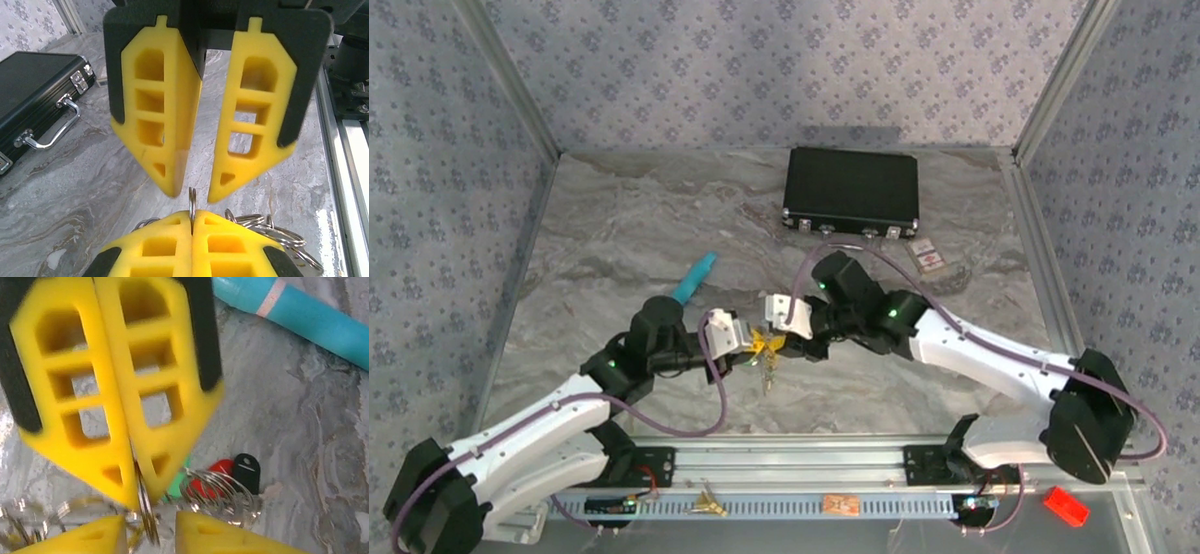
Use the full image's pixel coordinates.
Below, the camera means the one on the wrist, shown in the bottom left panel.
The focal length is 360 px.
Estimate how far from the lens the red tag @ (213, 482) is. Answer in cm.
Approx. 25.7 centimetres
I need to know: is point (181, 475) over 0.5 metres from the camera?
No
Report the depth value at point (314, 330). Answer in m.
Approx. 0.322 metres
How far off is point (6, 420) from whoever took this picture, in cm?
Approx. 26.3 centimetres
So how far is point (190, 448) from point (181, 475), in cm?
Approx. 17.2 centimetres
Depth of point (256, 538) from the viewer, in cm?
Approx. 7.8 centimetres
